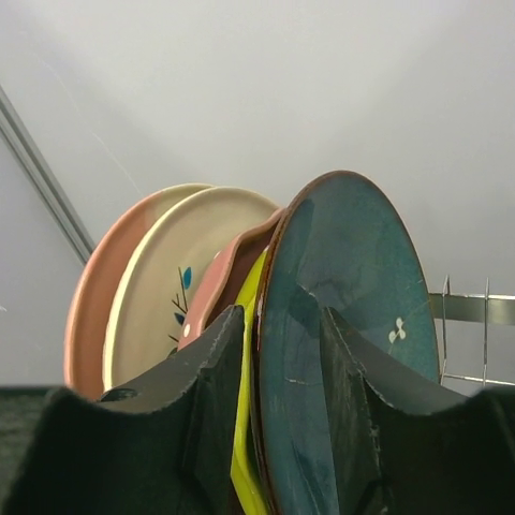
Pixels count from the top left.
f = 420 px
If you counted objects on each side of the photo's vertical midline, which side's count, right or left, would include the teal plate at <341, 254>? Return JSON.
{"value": "right"}
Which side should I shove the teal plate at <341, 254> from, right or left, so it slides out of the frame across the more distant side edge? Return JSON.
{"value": "right"}
